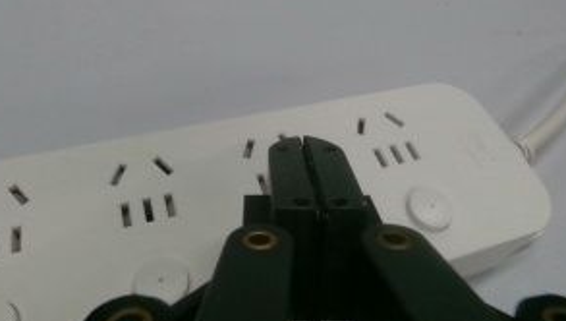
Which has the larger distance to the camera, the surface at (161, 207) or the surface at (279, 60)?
The surface at (279, 60).
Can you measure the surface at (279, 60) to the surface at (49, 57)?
4.4 inches.
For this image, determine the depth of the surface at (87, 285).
4.2 inches.
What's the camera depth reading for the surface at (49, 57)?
7.5 inches.
